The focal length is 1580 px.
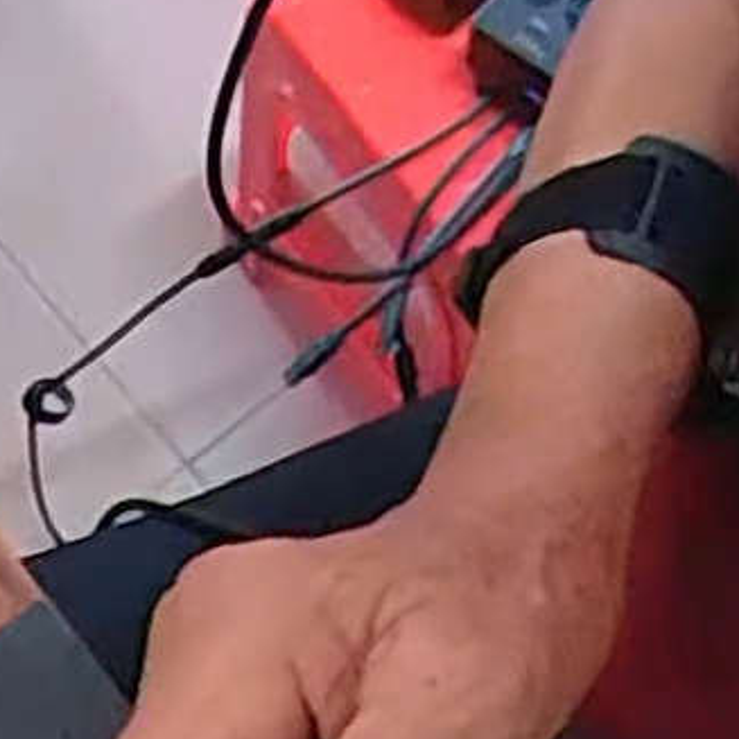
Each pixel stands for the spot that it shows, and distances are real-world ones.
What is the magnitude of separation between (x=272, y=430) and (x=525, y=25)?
0.333m

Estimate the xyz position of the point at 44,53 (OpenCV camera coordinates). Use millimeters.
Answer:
(-236, -229, 1132)

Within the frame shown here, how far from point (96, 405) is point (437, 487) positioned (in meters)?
0.652

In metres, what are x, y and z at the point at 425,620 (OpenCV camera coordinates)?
(0.009, 0.040, 0.255)

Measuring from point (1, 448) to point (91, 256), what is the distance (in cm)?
13.7

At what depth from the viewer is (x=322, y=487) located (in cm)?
55.9

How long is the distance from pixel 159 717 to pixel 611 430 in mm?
108

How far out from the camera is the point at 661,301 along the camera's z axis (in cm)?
33.4

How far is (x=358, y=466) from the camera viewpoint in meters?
0.560

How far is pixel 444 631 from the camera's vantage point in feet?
0.833

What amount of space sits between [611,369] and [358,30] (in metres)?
0.474

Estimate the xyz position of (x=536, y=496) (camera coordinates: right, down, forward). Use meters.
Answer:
(0.030, 0.023, 0.290)

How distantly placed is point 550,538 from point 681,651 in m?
0.104

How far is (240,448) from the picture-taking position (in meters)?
0.938

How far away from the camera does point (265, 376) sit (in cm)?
93.2

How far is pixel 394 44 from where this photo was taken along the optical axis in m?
0.753

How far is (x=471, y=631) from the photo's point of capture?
25.4 centimetres

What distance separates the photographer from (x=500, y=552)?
27.3cm
